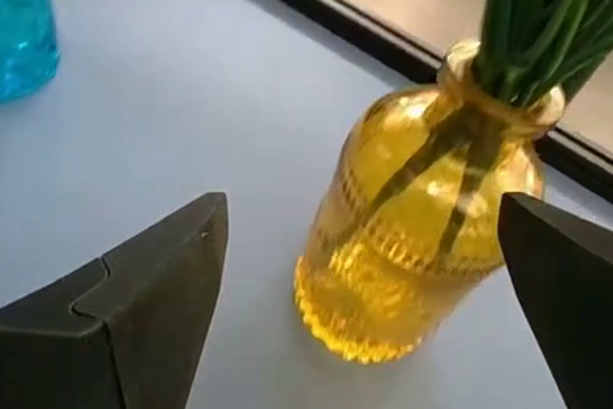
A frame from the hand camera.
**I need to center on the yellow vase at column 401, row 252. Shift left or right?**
The yellow vase at column 401, row 252? right.

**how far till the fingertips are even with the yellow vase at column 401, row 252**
I'd say 3.0cm.

